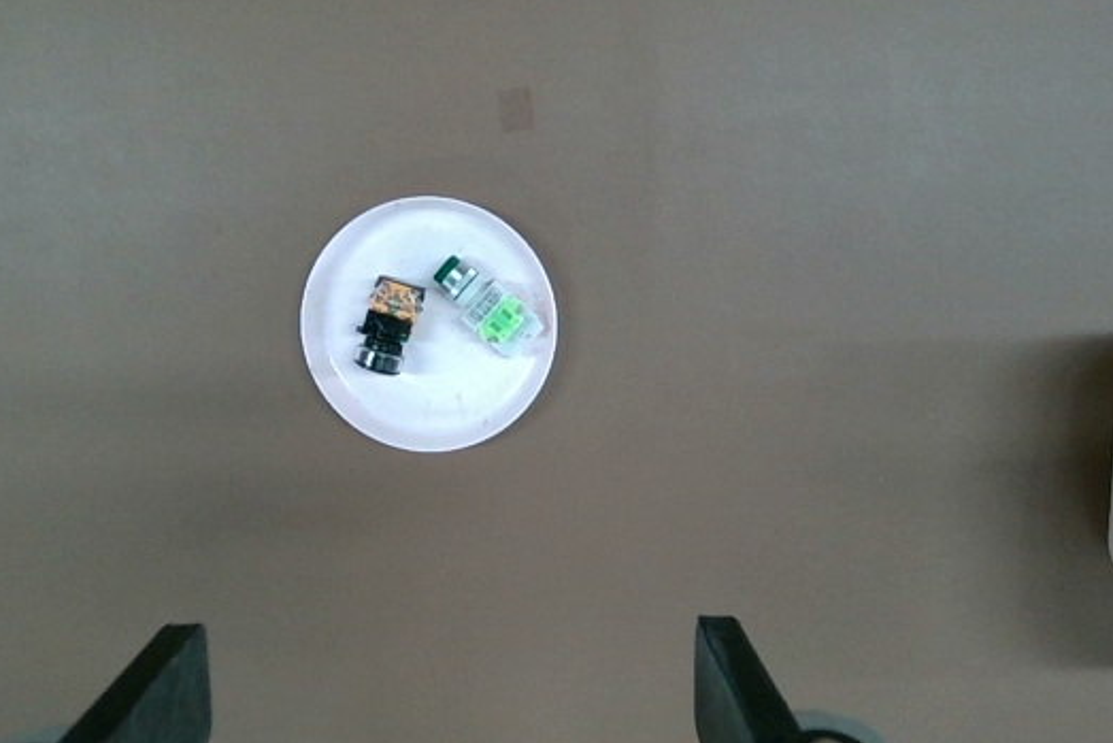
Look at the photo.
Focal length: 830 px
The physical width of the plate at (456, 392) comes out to 18.6 cm.
